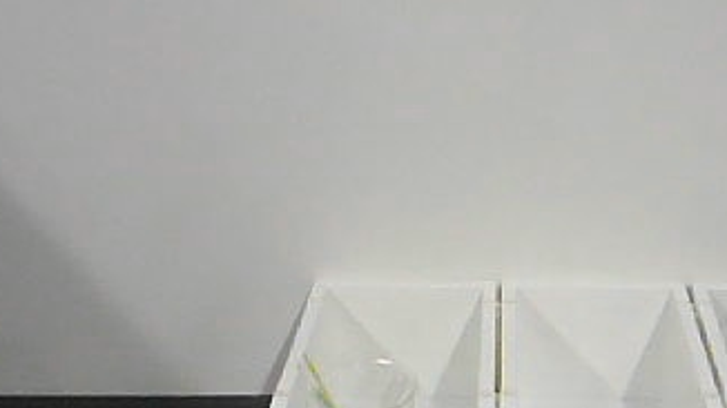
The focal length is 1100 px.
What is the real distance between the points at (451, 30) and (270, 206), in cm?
20.7
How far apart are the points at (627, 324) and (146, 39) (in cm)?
44.6
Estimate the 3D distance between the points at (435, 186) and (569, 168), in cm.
10.9
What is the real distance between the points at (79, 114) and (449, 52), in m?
0.298
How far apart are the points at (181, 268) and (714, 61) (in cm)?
46.5
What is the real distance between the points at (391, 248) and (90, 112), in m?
0.260
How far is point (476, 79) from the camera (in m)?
0.853
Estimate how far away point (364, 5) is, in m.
0.826
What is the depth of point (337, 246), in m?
0.908
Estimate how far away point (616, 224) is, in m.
0.898
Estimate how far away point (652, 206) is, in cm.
89.1
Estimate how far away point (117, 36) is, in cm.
84.4
